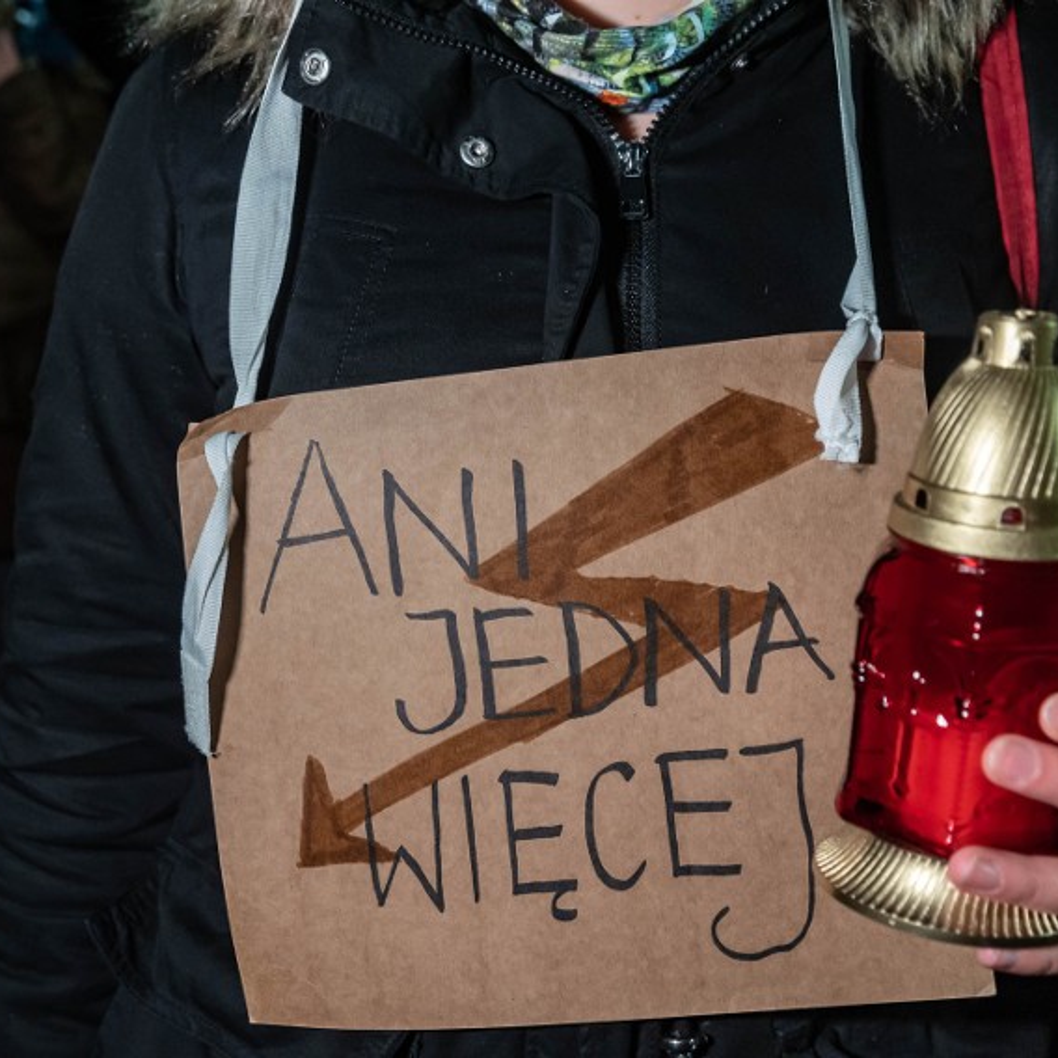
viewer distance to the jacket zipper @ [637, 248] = 109.2 cm
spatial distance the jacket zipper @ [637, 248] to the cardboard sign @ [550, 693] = 20.2 cm
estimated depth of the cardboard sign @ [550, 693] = 106.9 cm
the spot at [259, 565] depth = 109.1 cm
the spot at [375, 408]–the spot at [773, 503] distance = 17.6 cm
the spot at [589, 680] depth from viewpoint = 106.7 cm
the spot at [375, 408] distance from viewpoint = 107.1 cm
